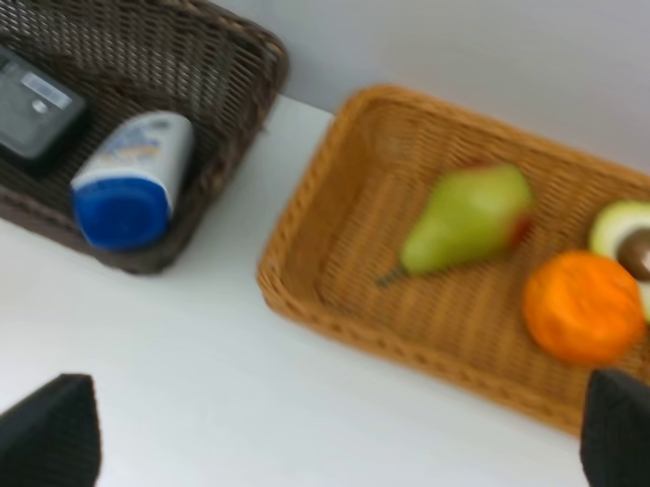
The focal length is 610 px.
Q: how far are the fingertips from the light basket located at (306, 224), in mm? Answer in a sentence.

Right now, the light basket located at (306, 224) is 278mm from the gripper tips.

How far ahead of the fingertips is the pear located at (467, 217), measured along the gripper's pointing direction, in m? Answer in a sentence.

The axial distance from the jaws to the pear located at (467, 217) is 0.269m.

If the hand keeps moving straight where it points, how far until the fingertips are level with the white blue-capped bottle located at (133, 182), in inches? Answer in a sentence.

The along-axis distance from the fingertips to the white blue-capped bottle located at (133, 182) works out to 9.0in.

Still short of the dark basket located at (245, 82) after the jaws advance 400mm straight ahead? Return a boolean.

false

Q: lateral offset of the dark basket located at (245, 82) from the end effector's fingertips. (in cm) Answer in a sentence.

The off-center distance of the dark basket located at (245, 82) from the gripper centerline is 5.9cm left.

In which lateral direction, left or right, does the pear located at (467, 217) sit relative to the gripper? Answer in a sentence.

The lateral correction needed for the pear located at (467, 217) is to the right.

